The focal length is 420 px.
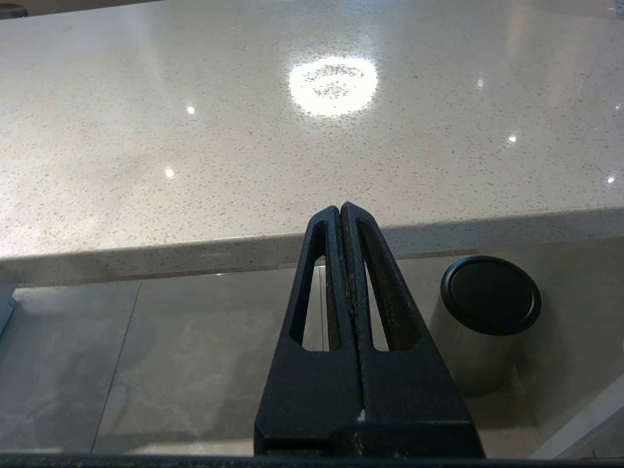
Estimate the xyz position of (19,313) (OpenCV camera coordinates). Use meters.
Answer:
(-0.939, 0.256, 1.312)

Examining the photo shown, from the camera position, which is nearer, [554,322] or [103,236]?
[103,236]

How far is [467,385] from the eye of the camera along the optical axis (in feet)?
3.270

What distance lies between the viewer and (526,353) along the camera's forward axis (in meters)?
1.012

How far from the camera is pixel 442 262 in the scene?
1.309m

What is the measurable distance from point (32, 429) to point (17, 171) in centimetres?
95.2

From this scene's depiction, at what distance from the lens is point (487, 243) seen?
1.137 feet

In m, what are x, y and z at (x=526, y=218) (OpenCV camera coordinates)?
(0.170, -0.012, 0.330)

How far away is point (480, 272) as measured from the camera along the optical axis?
924 millimetres

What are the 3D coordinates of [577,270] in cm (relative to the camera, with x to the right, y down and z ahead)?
(49.9, 6.9, 77.9)

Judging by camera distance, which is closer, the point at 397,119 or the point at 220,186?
the point at 220,186

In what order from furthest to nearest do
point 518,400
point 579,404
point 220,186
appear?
point 518,400 → point 579,404 → point 220,186

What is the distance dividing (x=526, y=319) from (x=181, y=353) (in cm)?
89.2

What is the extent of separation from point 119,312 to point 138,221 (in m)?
1.056

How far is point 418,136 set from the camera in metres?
0.407

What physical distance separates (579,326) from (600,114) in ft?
1.762

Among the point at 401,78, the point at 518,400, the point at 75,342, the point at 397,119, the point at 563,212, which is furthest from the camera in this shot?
the point at 75,342

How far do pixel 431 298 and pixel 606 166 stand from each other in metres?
0.913

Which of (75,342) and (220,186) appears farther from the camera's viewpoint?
(75,342)

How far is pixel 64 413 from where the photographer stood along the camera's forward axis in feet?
3.571

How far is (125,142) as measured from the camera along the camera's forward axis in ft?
1.480

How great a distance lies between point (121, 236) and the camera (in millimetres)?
355

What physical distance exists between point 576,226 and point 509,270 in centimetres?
63.3
